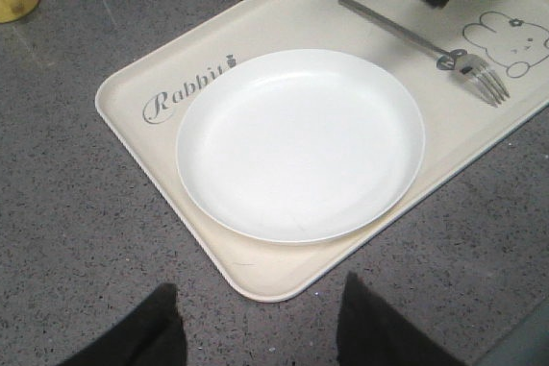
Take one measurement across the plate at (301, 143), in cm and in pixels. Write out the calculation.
Physical size ≈ 18.1 cm
Edges: (177, 146), (424, 146)
Size in the image = 424 - 177 = 247 px
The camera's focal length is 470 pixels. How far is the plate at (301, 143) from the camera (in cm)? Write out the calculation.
Depth = focal length * physical size / size in the image = 470 * 18.1 / 247 = 34.4 cm
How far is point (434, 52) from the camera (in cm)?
40.0
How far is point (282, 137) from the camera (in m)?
0.37
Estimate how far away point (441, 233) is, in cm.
31.3
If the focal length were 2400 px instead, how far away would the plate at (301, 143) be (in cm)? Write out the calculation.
Depth = focal length * physical size / size in the image = 2400 * 18.1 / 247 = 175.9 cm
